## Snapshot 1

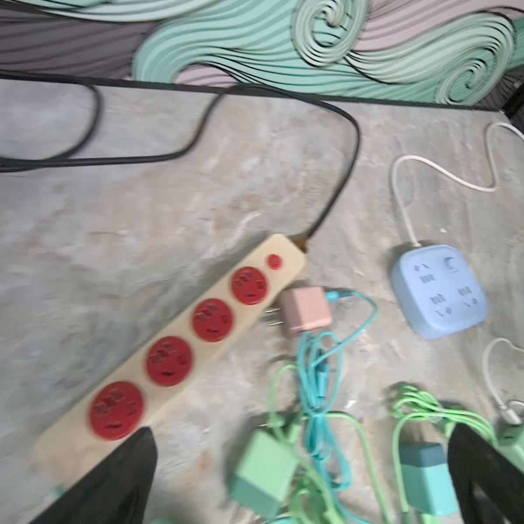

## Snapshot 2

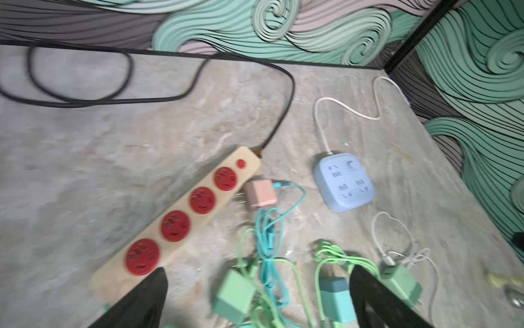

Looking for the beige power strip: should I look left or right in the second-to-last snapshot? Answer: left
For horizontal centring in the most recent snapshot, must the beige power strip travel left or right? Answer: right
